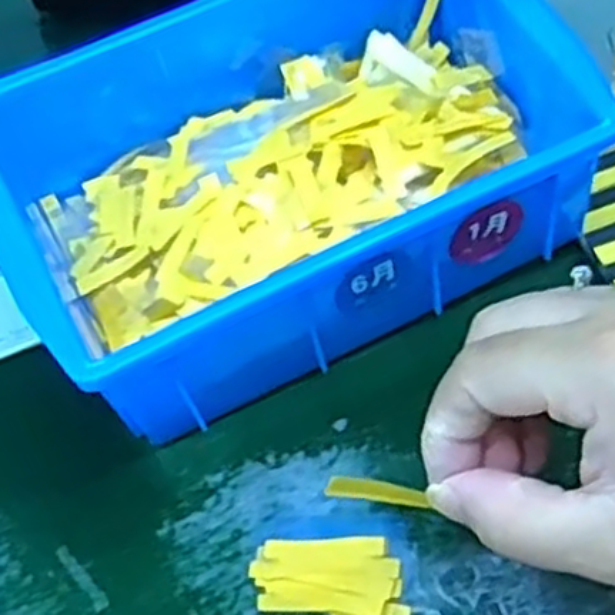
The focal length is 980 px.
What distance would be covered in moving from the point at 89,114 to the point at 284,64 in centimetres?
7.8

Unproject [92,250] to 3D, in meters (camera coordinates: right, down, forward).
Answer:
(-0.078, -0.020, 0.381)

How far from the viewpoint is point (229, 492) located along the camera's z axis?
340 mm

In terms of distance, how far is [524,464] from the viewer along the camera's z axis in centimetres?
26.4

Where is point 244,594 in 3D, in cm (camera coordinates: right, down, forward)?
(-2.1, 9.3, 31.7)

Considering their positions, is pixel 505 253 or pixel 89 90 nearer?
pixel 505 253

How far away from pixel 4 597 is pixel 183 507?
0.064 m

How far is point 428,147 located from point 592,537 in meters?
0.191

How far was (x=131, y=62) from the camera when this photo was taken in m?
0.407

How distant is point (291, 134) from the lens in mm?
391

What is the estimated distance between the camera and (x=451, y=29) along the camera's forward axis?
0.414 m

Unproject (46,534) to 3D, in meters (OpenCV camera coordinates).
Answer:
(-0.088, 0.078, 0.343)

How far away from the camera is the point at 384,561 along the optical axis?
310mm

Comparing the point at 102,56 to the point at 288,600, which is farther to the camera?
the point at 102,56

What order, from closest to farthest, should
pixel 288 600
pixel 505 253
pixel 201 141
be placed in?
pixel 288 600 < pixel 505 253 < pixel 201 141

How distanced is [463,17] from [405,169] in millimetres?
78

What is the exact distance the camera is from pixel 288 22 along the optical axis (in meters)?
0.412

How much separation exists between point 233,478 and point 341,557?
5.1cm

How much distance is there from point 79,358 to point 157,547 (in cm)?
7.1

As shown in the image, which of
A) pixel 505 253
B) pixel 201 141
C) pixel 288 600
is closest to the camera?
pixel 288 600

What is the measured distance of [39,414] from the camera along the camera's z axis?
366 millimetres

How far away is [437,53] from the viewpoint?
42.1 cm
